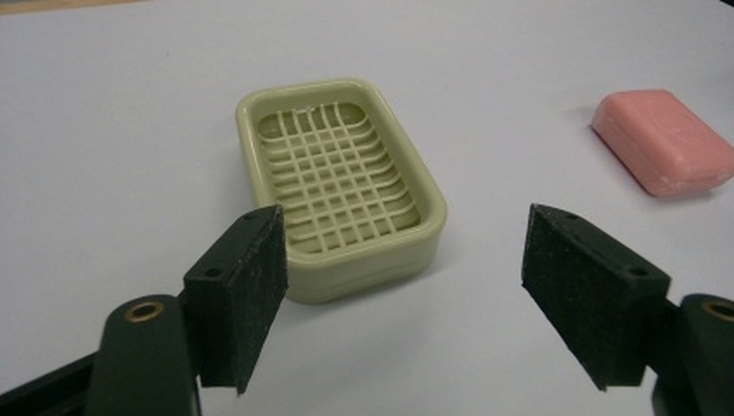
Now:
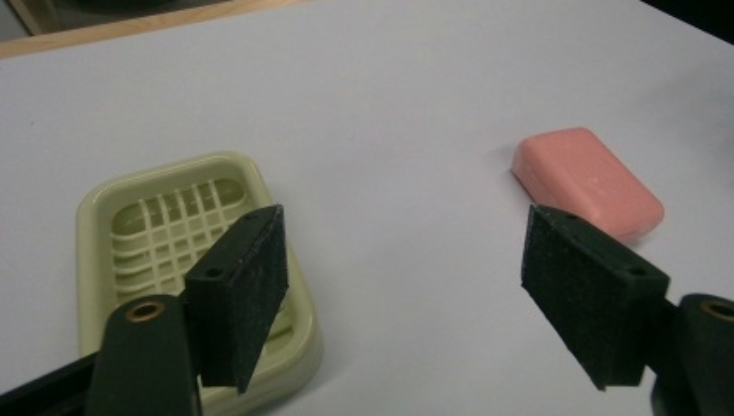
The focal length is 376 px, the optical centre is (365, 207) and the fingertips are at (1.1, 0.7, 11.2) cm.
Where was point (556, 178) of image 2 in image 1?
[639, 127]
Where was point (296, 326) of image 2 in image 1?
[429, 214]
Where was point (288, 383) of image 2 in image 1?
[415, 262]
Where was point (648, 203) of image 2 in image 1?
[728, 152]
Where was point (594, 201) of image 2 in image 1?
[677, 147]
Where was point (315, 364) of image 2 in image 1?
[434, 254]
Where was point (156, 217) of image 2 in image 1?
[291, 127]
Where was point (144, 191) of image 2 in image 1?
[282, 104]
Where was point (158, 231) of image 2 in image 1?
[293, 138]
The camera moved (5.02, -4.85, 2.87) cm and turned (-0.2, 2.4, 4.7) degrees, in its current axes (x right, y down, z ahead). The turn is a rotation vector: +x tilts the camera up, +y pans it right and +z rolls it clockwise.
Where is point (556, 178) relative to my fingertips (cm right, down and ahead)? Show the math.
Match in image 1: (639, 127)
Lens distortion: small
Without the rotation = (639, 127) rotated by (0.2, -2.4, -4.7) degrees = (609, 107)
Parallax in y = 107 - 178 = -71 px
Pixels from centre = 107 - 207 = -100 px
Depth = (focal length * move down - pixels from centre * move ahead) / parallax = (376 * (-4.85) - (-100) * 2.87) / (-71) = (-1823.6 - (-287)) / (-71) = -1536.6 / (-71) = 21.6 cm
Right of the camera = (x - centre x) * depth / focal length = (556 - 365) * 21.6 / 376 = 11.0 cm
Down from the camera = (y - centre y) * depth / focal length = (178 - 207) * 21.6 / 376 = -1.7 cm
From the fingertips = (right, down, depth) - fingertips = (11.0, -1.7, 21.6) - (1.1, 0.7, 11.2) = (9.9, -2.4, 10.4) cm
If I closed now, would that point be between the fingertips? no
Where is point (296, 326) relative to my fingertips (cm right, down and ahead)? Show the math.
Match in image 1: (429, 214)
Lens distortion: small
Without the rotation = (429, 214) rotated by (0.2, -2.4, -4.7) degrees = (413, 208)
Parallax in y = 208 - 326 = -118 px
Pixels from centre = 208 - 207 = 1 px
Depth = (focal length * move down - pixels from centre * move ahead) / parallax = (376 * (-4.85) - 1 * 2.87) / (-118) = (-1823.6 - 2.87) / (-118) = -1826.47 / (-118) = 15.5 cm
Right of the camera = (x - centre x) * depth / focal length = (296 - 365) * 15.5 / 376 = -2.8 cm
Down from the camera = (y - centre y) * depth / focal length = (326 - 207) * 15.5 / 376 = 4.9 cm
From the fingertips = (right, down, depth) - fingertips = (-2.8, 4.9, 15.5) - (1.1, 0.7, 11.2) = (-3.9, 4.2, 4.3) cm
If I closed now, would that point be between the fingertips? no
